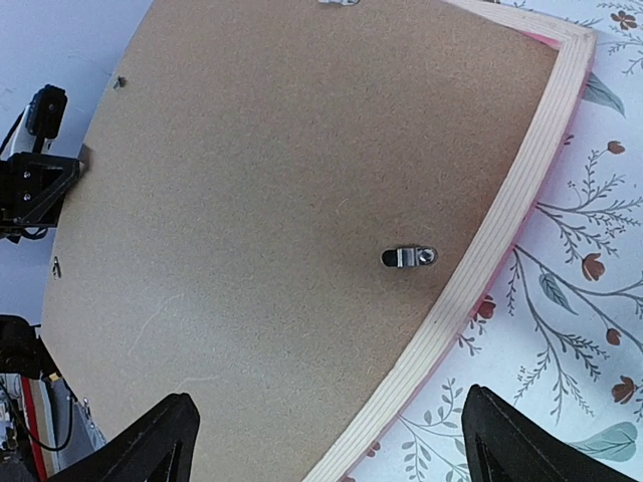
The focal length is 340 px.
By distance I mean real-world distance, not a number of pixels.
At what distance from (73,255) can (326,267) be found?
24.5 centimetres

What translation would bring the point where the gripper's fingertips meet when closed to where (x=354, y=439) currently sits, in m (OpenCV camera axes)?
(0.013, 0.042, 0.049)

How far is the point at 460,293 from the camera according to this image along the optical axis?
132mm

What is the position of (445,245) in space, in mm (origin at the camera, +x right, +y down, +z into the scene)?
(51, 3, 137)

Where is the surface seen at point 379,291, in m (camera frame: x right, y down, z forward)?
(0.024, 0.023, 0.147)

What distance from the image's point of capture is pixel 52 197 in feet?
0.763

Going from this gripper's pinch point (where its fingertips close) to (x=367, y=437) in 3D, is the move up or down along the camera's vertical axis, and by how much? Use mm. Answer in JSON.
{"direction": "down", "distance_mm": 40}

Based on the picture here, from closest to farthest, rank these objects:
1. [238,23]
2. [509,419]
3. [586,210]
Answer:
[509,419] → [586,210] → [238,23]

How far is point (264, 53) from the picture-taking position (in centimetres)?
18.9

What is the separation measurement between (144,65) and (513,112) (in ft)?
0.921

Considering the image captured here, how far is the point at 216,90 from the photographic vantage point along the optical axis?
0.658 ft

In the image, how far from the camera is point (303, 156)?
0.559 ft

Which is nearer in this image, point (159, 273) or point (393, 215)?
point (393, 215)

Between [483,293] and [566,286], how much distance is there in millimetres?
38

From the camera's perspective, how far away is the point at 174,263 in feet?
0.654

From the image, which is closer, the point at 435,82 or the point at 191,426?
the point at 191,426

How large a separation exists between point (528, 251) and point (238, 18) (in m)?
0.231

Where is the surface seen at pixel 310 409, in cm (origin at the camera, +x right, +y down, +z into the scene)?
(-0.6, 8.3, 15.3)

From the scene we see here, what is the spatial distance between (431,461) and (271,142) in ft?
0.607

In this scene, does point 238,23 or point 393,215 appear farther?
point 238,23

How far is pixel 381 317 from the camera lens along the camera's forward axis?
0.475 feet

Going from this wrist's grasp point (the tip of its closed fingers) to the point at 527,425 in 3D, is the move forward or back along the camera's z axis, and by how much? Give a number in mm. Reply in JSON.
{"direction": "back", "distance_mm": 29}

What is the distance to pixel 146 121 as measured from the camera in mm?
227

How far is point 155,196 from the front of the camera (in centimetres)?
21.2

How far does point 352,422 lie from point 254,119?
0.550ft

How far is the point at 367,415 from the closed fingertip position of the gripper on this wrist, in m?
0.059

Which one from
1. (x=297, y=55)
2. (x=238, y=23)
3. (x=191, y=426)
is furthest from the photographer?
(x=238, y=23)
